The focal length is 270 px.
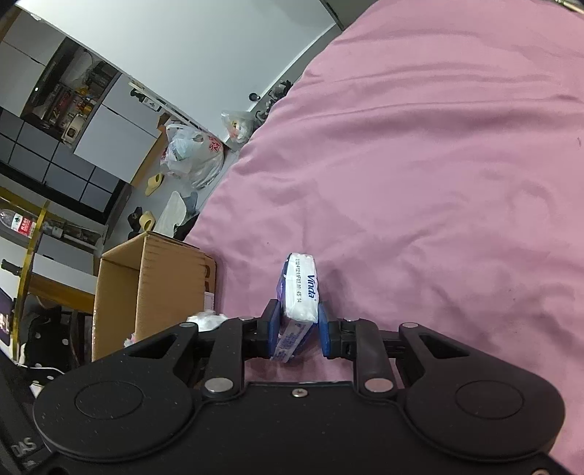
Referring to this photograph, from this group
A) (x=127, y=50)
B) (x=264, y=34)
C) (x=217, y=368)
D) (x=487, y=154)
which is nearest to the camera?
(x=217, y=368)

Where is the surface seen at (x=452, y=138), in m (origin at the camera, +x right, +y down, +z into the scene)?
(0.122, -0.082, 0.183)

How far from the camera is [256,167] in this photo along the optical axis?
318 mm

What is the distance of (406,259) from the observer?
7.17 inches

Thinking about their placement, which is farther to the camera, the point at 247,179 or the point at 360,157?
the point at 247,179

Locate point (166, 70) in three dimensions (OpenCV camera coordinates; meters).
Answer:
(-0.552, -0.700, 0.861)

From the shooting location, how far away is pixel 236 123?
1.049 metres

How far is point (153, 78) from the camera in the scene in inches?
33.52

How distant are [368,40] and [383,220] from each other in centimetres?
26.0

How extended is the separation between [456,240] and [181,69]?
1189 mm

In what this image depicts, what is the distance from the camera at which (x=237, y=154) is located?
4.073ft

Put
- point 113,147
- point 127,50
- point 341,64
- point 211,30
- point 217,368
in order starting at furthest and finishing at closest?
point 113,147
point 211,30
point 127,50
point 341,64
point 217,368

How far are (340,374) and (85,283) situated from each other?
158.5 centimetres

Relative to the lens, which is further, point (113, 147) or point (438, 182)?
point (113, 147)

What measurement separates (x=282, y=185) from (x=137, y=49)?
1040mm

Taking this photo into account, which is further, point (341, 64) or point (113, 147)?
point (113, 147)

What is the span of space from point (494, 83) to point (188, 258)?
34.0cm

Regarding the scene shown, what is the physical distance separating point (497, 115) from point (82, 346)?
5.009ft

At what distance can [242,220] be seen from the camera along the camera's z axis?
1.001 ft

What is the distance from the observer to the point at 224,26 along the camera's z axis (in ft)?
2.851

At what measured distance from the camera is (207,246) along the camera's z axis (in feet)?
1.080

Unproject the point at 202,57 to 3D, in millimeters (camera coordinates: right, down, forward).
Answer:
(-417, -776, 914)

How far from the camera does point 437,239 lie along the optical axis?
0.172 metres
